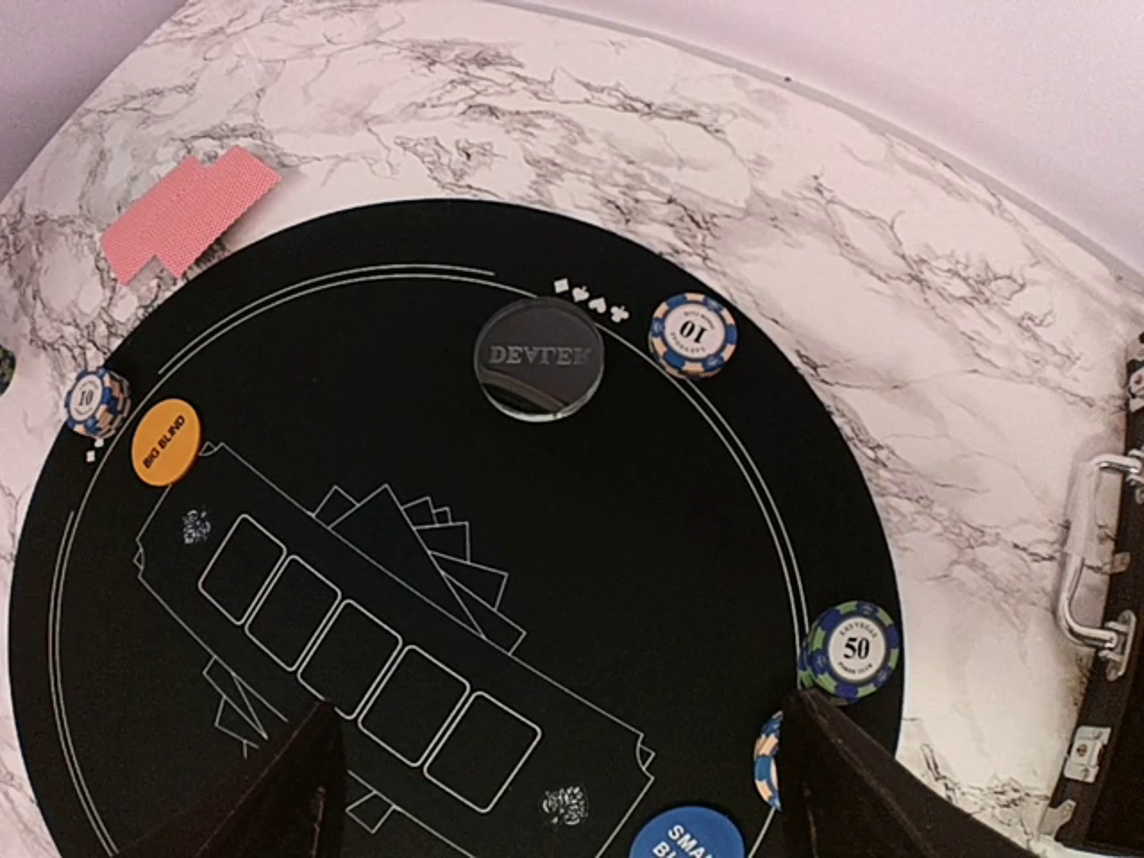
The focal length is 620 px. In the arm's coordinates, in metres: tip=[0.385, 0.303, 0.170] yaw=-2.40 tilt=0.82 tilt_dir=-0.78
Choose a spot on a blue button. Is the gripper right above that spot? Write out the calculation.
Blue button: at (685, 832)
Spot straight below the gripper: (582, 685)
Offset right in the picture: about 0.041 m
Offset up in the picture: about -0.066 m
Picture right, in the arm's axes = (cos(yaw), sin(yaw)) = (cos(-2.40), sin(-2.40)) = (-0.737, -0.675)
Picture up, in the arm's axes = (-sin(yaw), cos(yaw)) = (0.675, -0.737)
Move = offset right * picture right + offset up * picture up = 0.041 * (-0.737, -0.675) + (-0.066) * (0.675, -0.737) = (-0.075, 0.021) m
New position = tip + move = (0.385, 0.303) + (-0.075, 0.021) = (0.310, 0.324) m
Distance to move = sqrt((-0.075)^2 + 0.021^2) = 0.078 m
Lined up (within 0.02 m)? 0.078 >= 0.02, so no
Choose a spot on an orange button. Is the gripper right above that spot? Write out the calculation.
Orange button: at (168, 433)
Spot straight below the gripper: (582, 685)
Offset right in the picture: about -0.219 m
Offset up in the picture: about 0.116 m
Picture right, in the arm's axes = (cos(yaw), sin(yaw)) = (cos(-2.40), sin(-2.40)) = (-0.737, -0.675)
Picture up, in the arm's axes = (-sin(yaw), cos(yaw)) = (0.675, -0.737)
Move = offset right * picture right + offset up * picture up = -0.219 * (-0.737, -0.675) + 0.116 * (0.675, -0.737) = (0.240, 0.062) m
New position = tip + move = (0.385, 0.303) + (0.240, 0.062) = (0.625, 0.365) m
Distance to move = sqrt(0.240^2 + 0.062^2) = 0.248 m
Lined up (within 0.02 m)? 0.248 >= 0.02, so no
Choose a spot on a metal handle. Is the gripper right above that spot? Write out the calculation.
Metal handle: at (1075, 630)
Spot straight below the gripper: (582, 685)
Offset right in the picture: about 0.247 m
Offset up in the picture: about -0.005 m (measured parallel to the ground, though from here the point appears above the landing spot)
Picture right, in the arm's axes = (cos(yaw), sin(yaw)) = (cos(-2.40), sin(-2.40)) = (-0.737, -0.675)
Picture up, in the arm's axes = (-sin(yaw), cos(yaw)) = (0.675, -0.737)
Move = offset right * picture right + offset up * picture up = 0.247 * (-0.737, -0.675) + (-0.005) * (0.675, -0.737) = (-0.185, -0.163) m
New position = tip + move = (0.385, 0.303) + (-0.185, -0.163) = (0.200, 0.140) m
Distance to move = sqrt((-0.185)^2 + (-0.163)^2) = 0.247 m
Lined up (within 0.02 m)? 0.247 >= 0.02, so no
